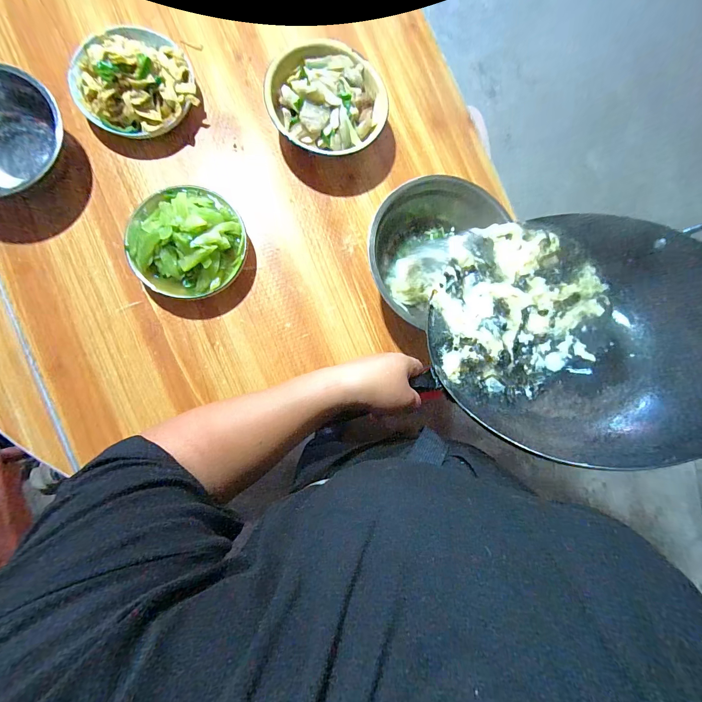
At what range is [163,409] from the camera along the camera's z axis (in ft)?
1.71

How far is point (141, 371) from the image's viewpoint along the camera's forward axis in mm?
526

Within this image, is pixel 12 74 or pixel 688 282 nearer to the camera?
pixel 688 282

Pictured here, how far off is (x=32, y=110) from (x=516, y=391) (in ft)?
2.67

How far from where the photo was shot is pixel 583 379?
0.44 metres

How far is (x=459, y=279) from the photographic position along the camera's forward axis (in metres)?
0.46

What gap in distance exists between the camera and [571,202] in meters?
1.51

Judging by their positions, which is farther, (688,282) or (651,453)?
(688,282)

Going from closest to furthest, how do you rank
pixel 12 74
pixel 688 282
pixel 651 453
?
1. pixel 651 453
2. pixel 688 282
3. pixel 12 74

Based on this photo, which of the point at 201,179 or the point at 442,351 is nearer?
the point at 442,351

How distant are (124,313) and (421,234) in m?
0.51

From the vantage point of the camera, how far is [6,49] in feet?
1.88

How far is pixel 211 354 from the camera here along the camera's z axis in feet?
1.76

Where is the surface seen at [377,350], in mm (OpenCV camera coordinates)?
(45, -1, 569)

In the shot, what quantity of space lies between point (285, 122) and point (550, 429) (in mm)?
611

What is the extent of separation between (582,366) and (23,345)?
813mm

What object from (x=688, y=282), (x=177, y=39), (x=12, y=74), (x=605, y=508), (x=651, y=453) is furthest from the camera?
(x=605, y=508)

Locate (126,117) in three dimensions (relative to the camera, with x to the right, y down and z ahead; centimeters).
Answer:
(-34.9, -36.2, 53.3)

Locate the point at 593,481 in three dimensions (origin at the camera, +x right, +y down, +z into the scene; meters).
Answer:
(0.961, 0.519, 1.305)

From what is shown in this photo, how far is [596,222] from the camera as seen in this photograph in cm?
45.9

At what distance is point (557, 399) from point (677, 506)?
4.910ft

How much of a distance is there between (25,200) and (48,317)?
0.594 feet

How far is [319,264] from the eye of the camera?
57.2cm
